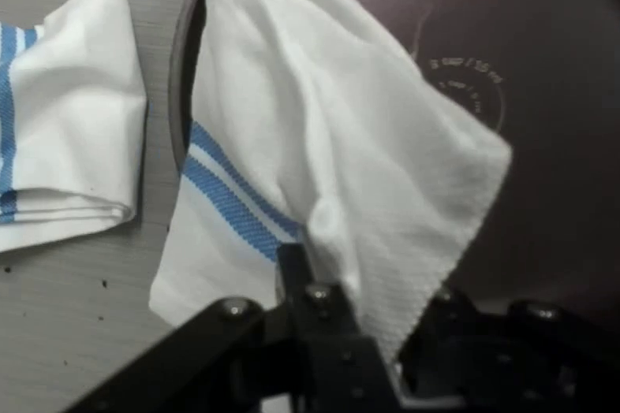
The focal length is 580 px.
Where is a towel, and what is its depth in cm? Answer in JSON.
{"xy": [20, 98], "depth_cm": 35.4}
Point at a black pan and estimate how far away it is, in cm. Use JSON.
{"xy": [560, 18], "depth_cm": 33.2}
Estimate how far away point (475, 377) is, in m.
0.097
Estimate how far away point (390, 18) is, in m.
0.348
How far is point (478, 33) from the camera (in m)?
0.339
